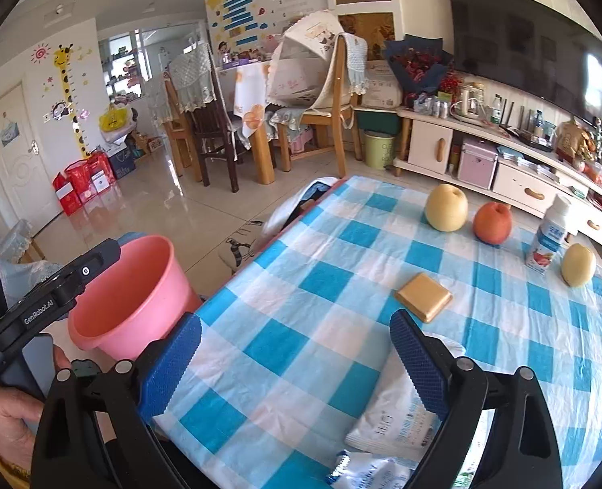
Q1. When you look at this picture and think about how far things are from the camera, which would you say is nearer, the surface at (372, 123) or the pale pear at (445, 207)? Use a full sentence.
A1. From the camera's viewpoint, the closer of the surface at (372, 123) and the pale pear at (445, 207) is the pale pear at (445, 207).

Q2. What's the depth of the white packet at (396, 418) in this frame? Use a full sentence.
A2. The depth at the white packet at (396, 418) is 0.169 m.

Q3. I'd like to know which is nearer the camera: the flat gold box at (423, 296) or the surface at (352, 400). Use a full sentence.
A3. Comparing how far the flat gold box at (423, 296) and the surface at (352, 400) are from the camera, the nearer is the surface at (352, 400).

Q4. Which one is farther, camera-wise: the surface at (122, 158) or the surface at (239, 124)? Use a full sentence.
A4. Of the pair the surface at (122, 158) and the surface at (239, 124), the one farther out is the surface at (122, 158).

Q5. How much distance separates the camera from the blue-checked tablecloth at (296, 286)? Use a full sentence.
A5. The estimated depth of the blue-checked tablecloth at (296, 286) from the camera is 0.329 m.

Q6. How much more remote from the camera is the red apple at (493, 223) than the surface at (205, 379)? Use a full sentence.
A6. In this image, the red apple at (493, 223) is behind the surface at (205, 379) by roughly 0.088 m.

